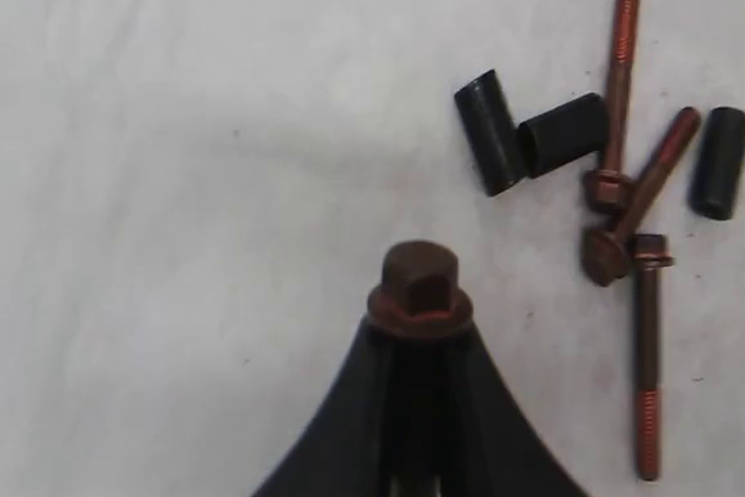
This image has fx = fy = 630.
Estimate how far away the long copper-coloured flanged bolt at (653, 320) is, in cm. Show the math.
Real span ~ 8.3 cm
Edges: (652, 234), (656, 479)
Span in pixels = sqrt((656 - 652)**2 + (479 - 234)**2) = 245 px
Depth = focal length * real span / span in pixels = 630 * 8.3 / 245 = 21.3 cm
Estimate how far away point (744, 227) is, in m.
0.247
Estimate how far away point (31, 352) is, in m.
0.185
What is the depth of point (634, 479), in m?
0.225
